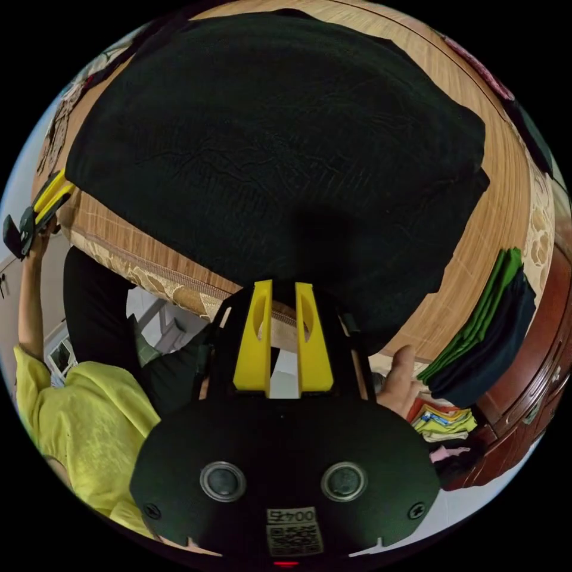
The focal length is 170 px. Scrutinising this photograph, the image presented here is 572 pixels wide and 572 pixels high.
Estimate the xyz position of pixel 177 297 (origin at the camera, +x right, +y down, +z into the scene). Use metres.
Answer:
(-0.166, 0.013, 0.219)

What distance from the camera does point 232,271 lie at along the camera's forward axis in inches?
7.51

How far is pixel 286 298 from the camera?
0.660ft

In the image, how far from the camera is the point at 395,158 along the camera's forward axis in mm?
115

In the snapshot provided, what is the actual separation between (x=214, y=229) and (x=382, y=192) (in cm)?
18.2

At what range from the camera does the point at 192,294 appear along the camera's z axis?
0.214 meters

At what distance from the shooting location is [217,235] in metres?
0.171

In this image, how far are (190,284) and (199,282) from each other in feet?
0.049

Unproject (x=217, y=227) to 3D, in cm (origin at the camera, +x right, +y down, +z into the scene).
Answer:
(-7.8, -6.7, 16.6)

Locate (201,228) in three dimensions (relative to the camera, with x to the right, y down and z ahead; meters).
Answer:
(-0.099, -0.069, 0.167)

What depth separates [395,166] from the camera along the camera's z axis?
11.9 cm

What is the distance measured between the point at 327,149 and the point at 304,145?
22 mm

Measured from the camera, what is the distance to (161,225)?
0.166 meters

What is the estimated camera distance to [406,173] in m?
0.119

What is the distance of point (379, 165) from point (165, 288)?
317 millimetres

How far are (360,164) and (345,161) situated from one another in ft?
0.049

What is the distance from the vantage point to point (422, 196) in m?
0.129
